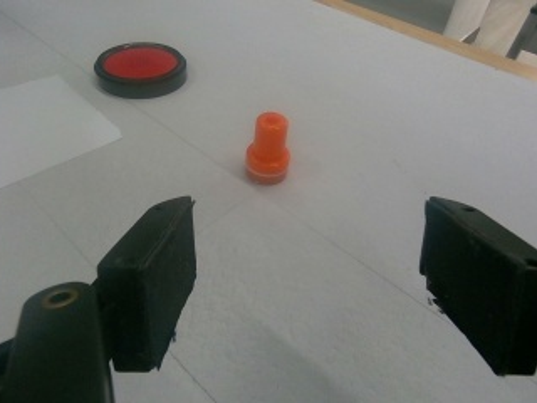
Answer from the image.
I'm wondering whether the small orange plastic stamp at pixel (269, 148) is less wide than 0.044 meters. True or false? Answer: true
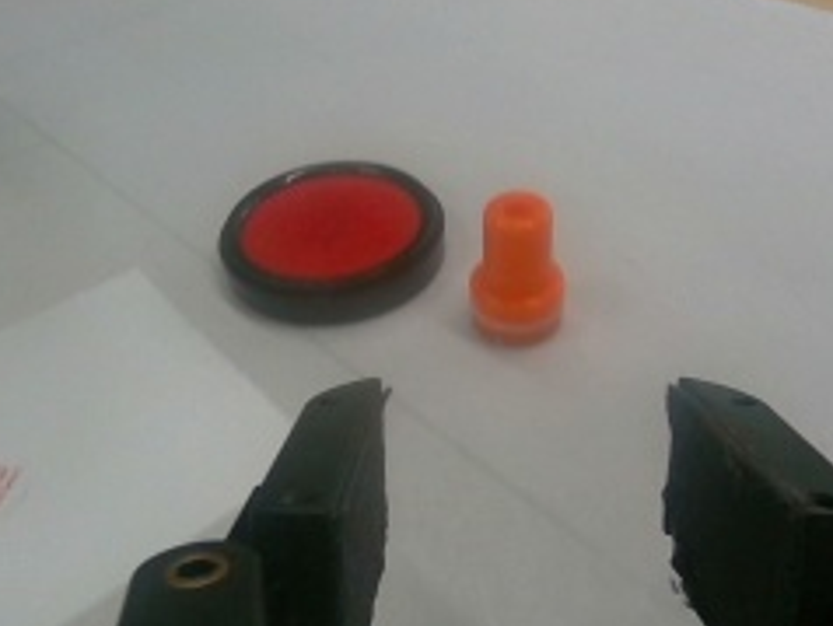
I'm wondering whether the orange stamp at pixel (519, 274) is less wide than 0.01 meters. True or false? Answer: false
